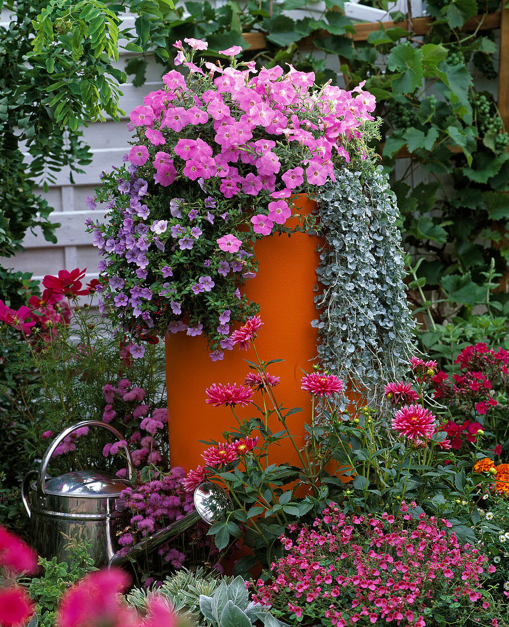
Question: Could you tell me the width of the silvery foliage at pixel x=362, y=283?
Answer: Best guess: 0.20 m.

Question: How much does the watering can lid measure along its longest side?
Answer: Approximately 0.20 m.

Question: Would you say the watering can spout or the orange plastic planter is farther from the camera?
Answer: The orange plastic planter is the farther one.

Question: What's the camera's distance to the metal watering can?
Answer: About 1.95 m.

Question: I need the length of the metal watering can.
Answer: About 0.45 m.

